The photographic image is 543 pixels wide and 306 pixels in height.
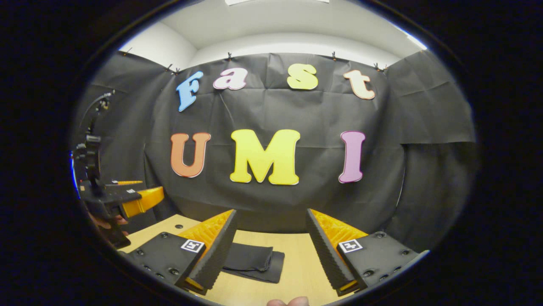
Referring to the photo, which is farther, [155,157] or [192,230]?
[155,157]

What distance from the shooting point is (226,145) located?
693mm

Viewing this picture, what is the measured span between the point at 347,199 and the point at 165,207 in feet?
3.672

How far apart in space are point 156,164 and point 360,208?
4.300ft

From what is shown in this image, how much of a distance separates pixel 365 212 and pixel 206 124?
1.130 meters

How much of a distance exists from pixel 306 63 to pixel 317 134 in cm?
61.5

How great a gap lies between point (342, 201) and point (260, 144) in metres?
0.587

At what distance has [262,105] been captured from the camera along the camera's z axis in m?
0.719

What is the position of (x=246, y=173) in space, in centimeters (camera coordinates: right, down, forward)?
(-13.8, 10.1, 70.1)

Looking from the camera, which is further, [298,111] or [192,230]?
[298,111]

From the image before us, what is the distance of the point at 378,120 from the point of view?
0.648m

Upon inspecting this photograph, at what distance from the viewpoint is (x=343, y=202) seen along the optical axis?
658 millimetres

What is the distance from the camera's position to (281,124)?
27.95 inches

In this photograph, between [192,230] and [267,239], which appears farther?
[267,239]

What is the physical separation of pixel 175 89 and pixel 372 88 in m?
1.441

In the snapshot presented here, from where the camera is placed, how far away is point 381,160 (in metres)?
0.636

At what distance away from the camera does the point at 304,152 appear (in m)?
0.698

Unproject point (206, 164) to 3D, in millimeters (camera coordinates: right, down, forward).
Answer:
(-358, 52, 680)

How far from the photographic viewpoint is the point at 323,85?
0.711m

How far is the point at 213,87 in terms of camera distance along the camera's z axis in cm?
71.6

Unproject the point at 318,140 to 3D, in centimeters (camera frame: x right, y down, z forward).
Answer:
(24.6, -9.5, 69.3)
